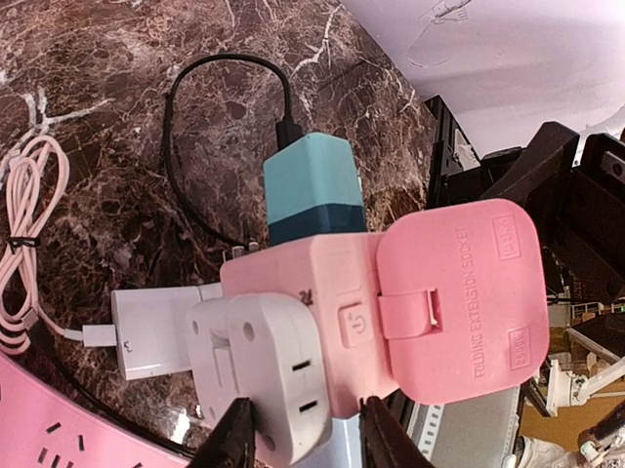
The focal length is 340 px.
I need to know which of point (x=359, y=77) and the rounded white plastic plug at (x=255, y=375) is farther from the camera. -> point (x=359, y=77)
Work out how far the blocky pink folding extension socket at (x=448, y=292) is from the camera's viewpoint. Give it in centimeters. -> 9.8 centimeters.
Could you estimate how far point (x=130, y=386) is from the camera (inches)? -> The camera is 5.9 inches from point (x=130, y=386).
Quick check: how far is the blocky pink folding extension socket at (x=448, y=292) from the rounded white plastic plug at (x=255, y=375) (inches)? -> About 2.5 inches.
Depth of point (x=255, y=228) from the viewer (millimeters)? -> Estimated at 225 millimeters.
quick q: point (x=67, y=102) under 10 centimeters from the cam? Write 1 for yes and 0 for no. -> 0
